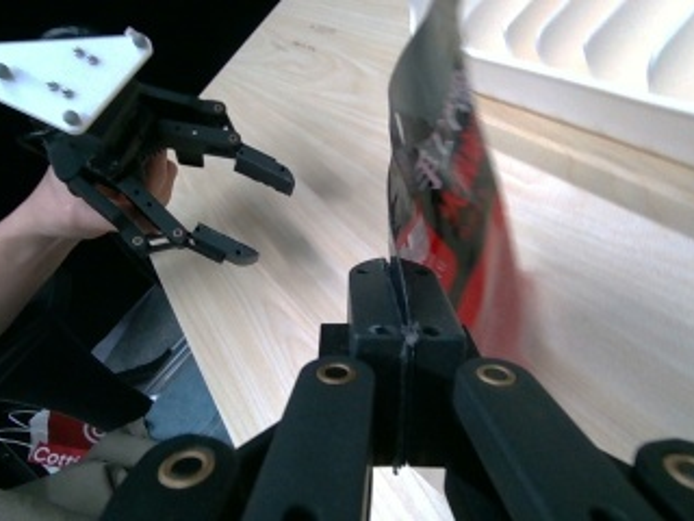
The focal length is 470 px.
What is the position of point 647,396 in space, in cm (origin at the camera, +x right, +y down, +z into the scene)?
(11.7, 5.3, 18.4)

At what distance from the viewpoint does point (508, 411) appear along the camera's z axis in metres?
0.06

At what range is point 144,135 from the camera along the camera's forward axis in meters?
0.28

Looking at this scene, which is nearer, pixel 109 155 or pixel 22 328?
pixel 109 155

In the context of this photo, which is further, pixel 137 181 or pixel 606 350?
pixel 137 181

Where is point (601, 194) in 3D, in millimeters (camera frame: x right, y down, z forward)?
(125, -33, 233)

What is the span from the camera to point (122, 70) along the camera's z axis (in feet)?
0.73

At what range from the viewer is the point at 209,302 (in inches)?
14.85

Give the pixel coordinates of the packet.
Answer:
[445,183]

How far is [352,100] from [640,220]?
0.810 ft

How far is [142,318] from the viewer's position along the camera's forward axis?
1.52 metres

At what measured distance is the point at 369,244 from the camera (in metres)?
0.31

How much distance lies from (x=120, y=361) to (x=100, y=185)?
4.580 ft

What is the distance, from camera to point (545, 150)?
0.862 feet

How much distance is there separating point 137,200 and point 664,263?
27.1 cm

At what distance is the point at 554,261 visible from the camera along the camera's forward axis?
9.09 inches

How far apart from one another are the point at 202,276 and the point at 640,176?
1.044 ft

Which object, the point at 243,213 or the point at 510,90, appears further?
the point at 243,213
